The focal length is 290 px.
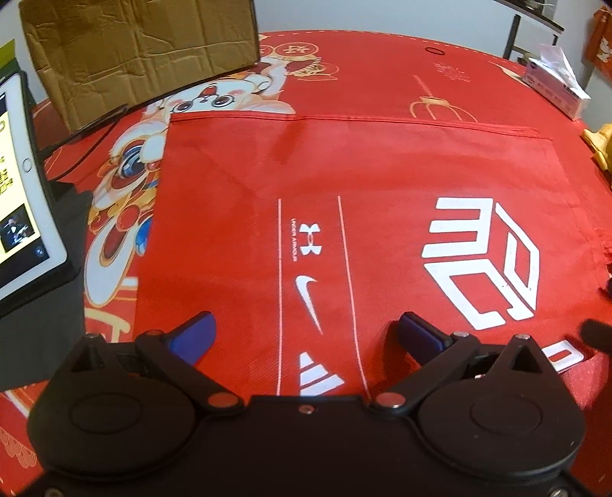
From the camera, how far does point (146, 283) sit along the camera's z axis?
0.564 feet

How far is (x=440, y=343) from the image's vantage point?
0.328ft

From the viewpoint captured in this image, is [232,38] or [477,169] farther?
[232,38]

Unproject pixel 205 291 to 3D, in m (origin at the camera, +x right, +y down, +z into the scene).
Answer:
(-0.058, 0.022, 0.164)

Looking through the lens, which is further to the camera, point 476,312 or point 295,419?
point 476,312

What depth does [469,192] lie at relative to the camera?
0.651 feet

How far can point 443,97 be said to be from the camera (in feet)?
0.96

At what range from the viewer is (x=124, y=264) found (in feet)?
0.60

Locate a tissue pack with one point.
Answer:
[555,84]

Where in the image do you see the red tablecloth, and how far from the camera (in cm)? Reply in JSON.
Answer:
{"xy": [383, 65], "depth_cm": 34.0}

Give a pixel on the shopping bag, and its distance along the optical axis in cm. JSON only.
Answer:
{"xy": [383, 214], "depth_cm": 18.7}

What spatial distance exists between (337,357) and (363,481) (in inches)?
4.11

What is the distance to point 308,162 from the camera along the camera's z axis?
0.704 ft

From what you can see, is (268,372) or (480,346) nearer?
(480,346)

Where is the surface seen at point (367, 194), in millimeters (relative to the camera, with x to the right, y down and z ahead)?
(45, -41, 196)

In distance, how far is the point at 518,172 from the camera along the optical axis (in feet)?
0.70

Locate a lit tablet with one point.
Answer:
(19,214)

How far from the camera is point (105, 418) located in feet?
0.15

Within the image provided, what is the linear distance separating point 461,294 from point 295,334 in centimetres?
10.2

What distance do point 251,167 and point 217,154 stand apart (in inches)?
1.43

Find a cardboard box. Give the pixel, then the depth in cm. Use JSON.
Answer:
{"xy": [142, 54], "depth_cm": 25.0}

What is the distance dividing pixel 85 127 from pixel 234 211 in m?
0.29
